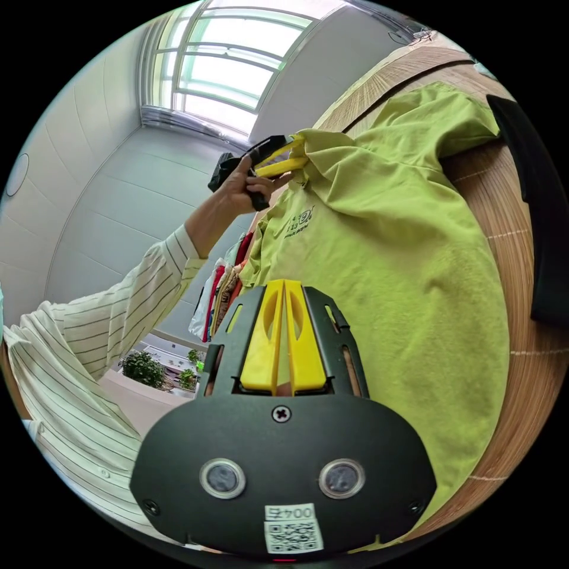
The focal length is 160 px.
Depth to point <396, 233>, please. Use centimetres. Roughly is fine. Just the number. 12
How far away does point <400, 336> sit from the point where this was shot? Use centimetres. Roughly is fine. Just the number. 9
Is point <319, 264> at less than 36 cm from the camera? Reply YES or NO. YES
Tell which is farther away: point <298, 228> or point <246, 327>. point <298, 228>
